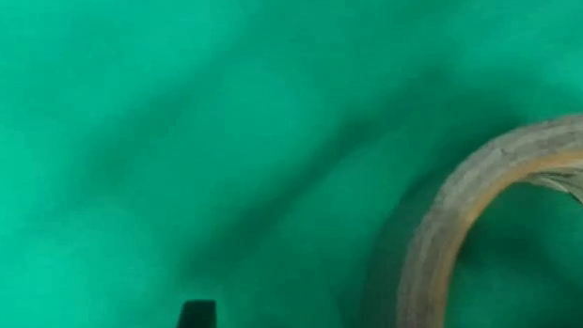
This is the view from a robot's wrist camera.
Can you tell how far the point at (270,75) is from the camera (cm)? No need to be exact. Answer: Looks like 20cm.
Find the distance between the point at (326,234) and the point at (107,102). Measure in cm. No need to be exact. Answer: Approximately 7cm.
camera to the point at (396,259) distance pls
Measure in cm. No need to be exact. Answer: The camera is 16cm from the point at (396,259).
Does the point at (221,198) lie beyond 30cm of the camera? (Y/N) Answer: N
